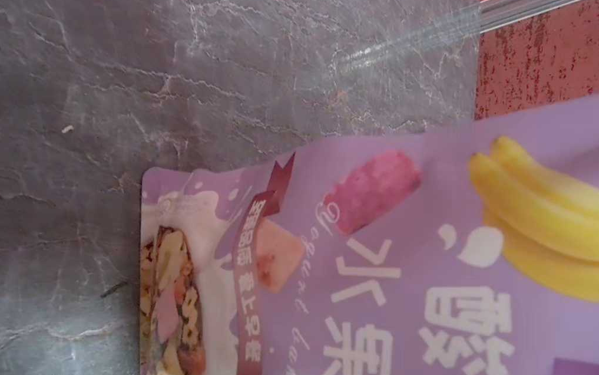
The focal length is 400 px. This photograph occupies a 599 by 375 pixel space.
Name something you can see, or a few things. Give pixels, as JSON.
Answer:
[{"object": "pouch", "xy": [484, 326]}]

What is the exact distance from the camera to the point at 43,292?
15.1cm

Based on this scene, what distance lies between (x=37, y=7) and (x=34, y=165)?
2.43 inches

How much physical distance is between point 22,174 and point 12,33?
0.172 feet

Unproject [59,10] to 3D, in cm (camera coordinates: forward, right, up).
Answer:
(17.2, -10.5, 7.1)

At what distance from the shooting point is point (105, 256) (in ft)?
0.57

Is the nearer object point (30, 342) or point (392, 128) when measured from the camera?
point (30, 342)

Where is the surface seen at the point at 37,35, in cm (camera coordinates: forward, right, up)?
(16.4, -11.0, 5.9)

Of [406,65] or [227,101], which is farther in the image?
[406,65]

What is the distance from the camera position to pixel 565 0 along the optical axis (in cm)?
68.7

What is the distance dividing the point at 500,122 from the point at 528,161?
0.01 metres

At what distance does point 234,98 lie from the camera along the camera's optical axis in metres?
0.25

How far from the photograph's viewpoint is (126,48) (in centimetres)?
19.6

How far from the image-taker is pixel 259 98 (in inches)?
10.74

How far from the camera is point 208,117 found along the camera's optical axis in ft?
0.77

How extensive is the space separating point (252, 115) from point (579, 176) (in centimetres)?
20.7

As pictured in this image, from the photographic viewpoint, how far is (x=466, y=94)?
62.8cm

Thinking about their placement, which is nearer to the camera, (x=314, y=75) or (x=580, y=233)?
(x=580, y=233)
